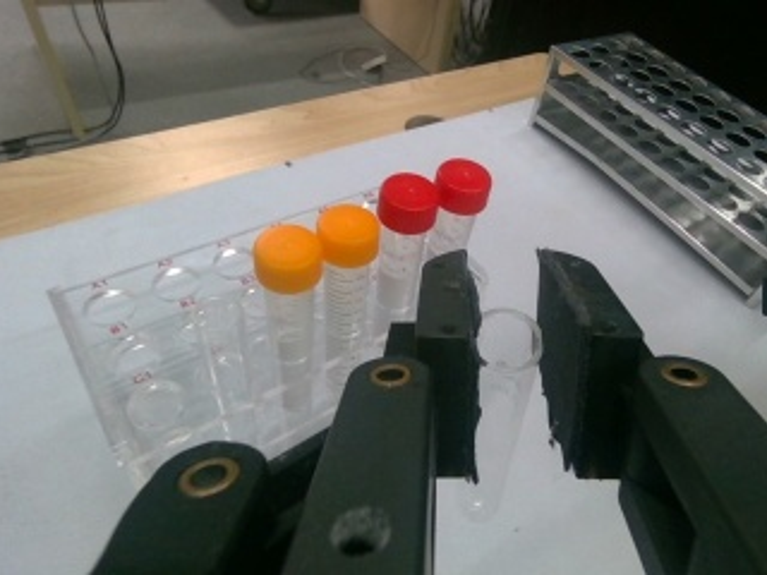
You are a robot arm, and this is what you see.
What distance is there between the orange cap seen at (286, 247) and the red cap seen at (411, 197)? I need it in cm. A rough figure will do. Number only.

4

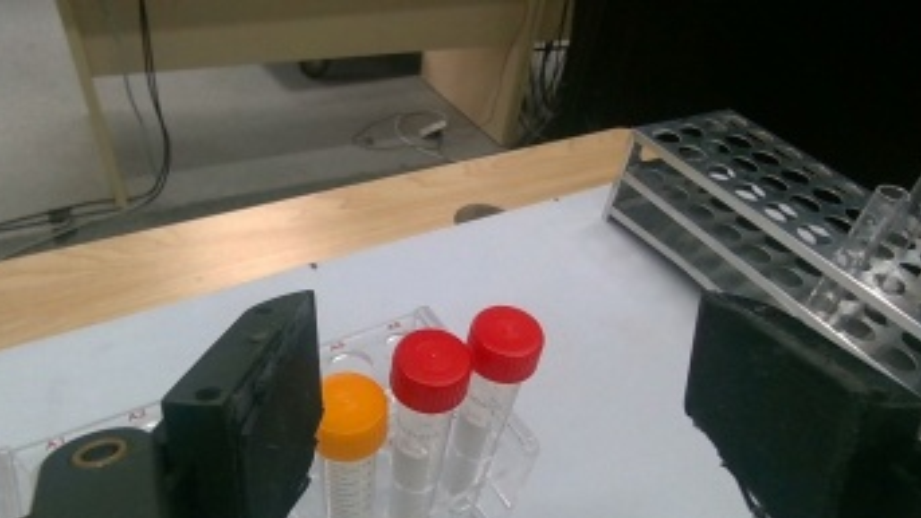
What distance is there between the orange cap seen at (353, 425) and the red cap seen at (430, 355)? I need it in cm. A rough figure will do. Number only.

3

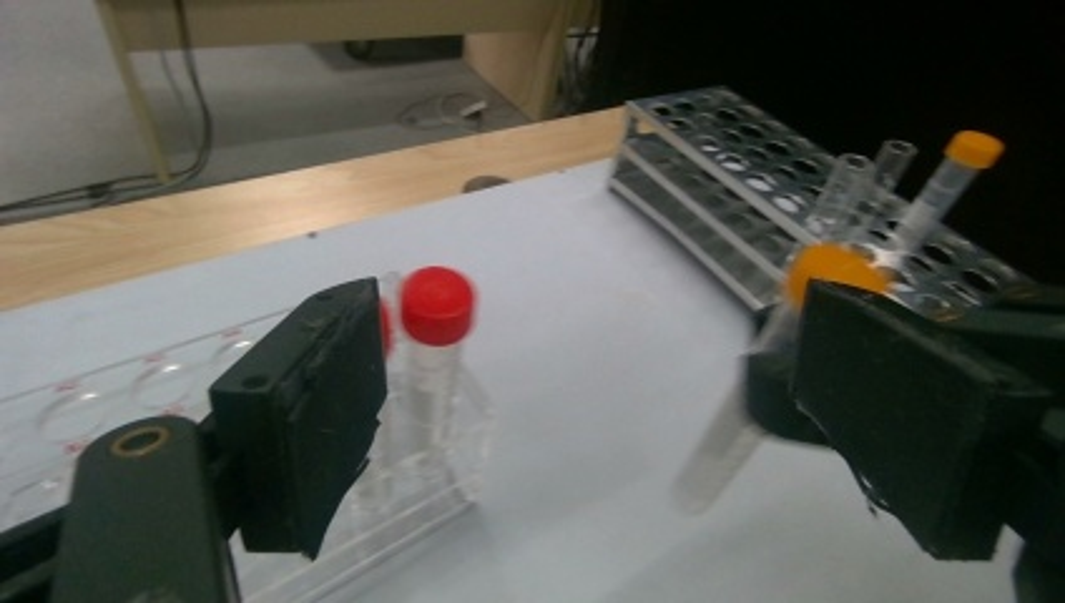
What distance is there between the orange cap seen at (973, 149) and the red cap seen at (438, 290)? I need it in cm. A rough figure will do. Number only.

30

